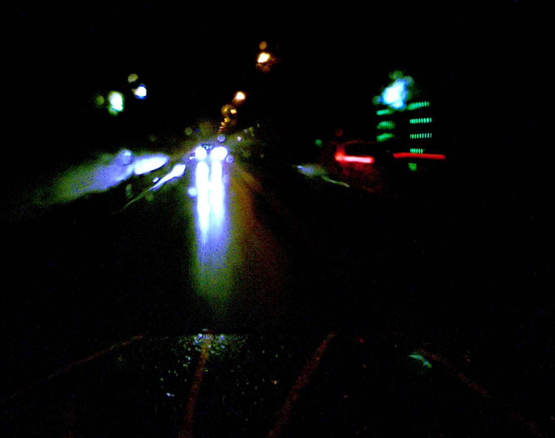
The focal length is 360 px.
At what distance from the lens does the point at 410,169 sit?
19.4 ft

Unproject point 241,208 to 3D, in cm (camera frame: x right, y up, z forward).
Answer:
(-91, 25, 955)

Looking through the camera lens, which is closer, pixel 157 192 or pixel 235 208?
pixel 235 208

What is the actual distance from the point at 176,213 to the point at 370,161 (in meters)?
4.68

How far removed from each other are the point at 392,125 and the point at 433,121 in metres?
2.52

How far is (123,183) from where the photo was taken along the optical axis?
13.1m

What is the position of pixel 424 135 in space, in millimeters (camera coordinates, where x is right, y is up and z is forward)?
(4727, 2746, 12503)

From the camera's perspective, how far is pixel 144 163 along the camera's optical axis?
17.3 metres

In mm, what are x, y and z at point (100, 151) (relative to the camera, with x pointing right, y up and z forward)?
(-5682, 2094, 10891)

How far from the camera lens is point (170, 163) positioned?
27.9m

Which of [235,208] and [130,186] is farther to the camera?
[130,186]

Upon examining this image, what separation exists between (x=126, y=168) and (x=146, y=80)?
425 centimetres

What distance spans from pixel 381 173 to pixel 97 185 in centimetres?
813

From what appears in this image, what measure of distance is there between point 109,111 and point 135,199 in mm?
3752

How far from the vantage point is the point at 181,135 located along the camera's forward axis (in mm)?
38648

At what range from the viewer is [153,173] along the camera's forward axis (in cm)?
1820

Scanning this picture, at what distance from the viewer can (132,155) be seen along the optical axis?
49.9 feet

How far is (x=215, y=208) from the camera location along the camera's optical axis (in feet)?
30.9

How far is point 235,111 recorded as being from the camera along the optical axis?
34.1 m

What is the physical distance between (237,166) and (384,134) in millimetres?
13245
